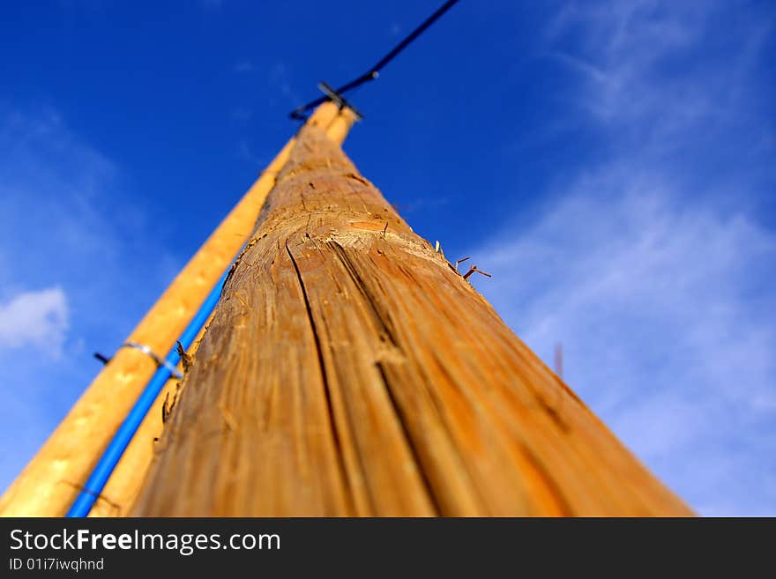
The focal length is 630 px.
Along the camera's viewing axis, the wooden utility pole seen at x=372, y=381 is 34.5 centimetres out.
